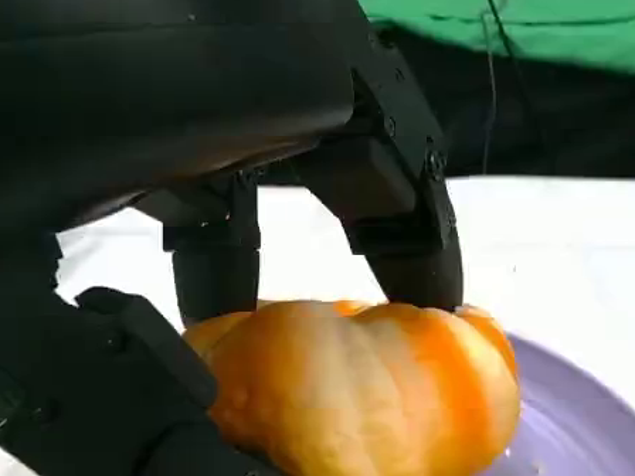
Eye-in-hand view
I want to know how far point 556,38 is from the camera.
58.6 cm

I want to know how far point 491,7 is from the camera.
64.6 cm

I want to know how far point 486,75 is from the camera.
60.8 cm

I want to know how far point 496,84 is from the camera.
61.0 cm

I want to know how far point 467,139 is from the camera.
63.8 cm

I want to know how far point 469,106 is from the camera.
62.5 cm

